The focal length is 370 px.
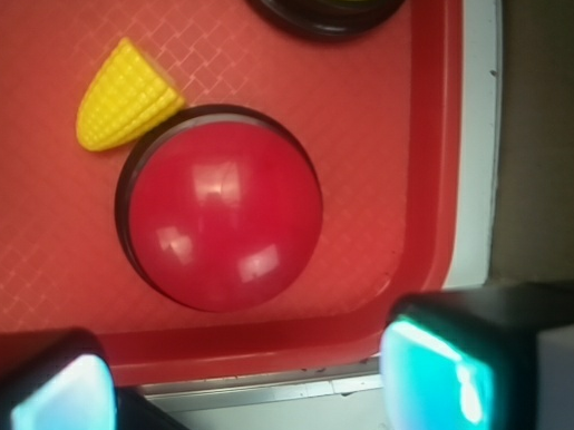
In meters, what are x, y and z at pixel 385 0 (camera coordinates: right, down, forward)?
(0.040, -0.087, 0.149)

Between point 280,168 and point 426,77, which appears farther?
point 426,77

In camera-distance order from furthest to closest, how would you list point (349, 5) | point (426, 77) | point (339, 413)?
point (339, 413), point (426, 77), point (349, 5)

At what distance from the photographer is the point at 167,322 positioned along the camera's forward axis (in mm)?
162

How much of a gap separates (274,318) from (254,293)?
1.83 inches

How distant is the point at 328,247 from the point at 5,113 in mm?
149

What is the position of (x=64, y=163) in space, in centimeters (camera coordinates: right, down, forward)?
(-8.9, -2.1, 13.8)

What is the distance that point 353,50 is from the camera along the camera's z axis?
16.7 centimetres

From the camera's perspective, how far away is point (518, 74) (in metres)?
0.192

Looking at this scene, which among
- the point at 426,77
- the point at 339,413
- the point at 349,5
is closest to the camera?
the point at 349,5

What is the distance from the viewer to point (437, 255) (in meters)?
0.180

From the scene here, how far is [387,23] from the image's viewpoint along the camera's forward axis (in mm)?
170

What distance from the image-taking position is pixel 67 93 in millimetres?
135

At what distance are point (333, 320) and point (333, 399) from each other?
58 mm

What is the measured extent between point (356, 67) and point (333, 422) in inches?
7.50

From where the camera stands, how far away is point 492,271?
0.710 feet

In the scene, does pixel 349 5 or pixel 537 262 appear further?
pixel 537 262

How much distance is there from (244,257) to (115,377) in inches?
3.14

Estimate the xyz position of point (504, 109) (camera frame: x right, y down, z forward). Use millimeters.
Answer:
(117, -57, 202)

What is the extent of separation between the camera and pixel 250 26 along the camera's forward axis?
0.152 metres

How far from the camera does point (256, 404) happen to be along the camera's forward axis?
0.190 m

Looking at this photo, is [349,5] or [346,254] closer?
[349,5]

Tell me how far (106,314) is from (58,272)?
2.7 cm
